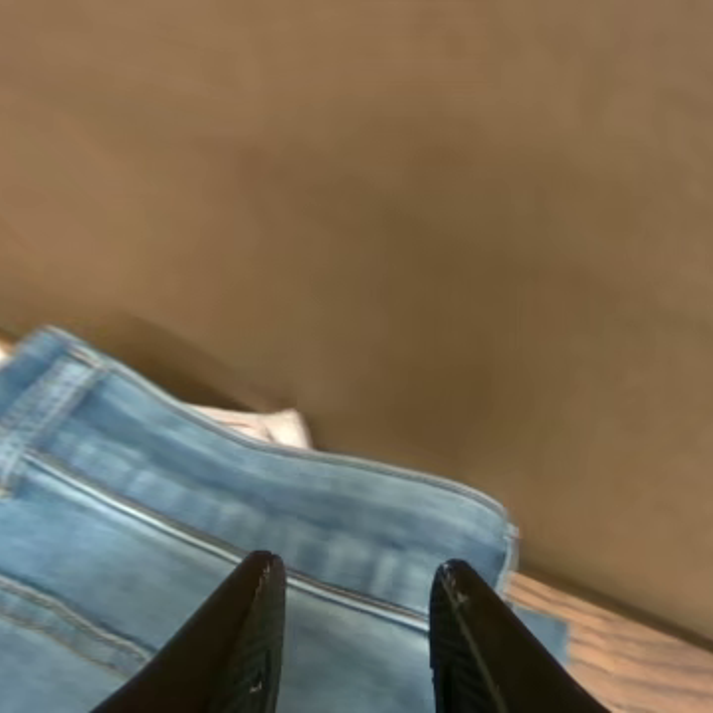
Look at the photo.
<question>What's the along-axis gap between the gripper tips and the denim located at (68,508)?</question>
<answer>About 7.7 centimeters.</answer>
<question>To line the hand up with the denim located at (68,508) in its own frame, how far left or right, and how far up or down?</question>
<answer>8.5 centimeters left and 4.9 centimeters down.</answer>
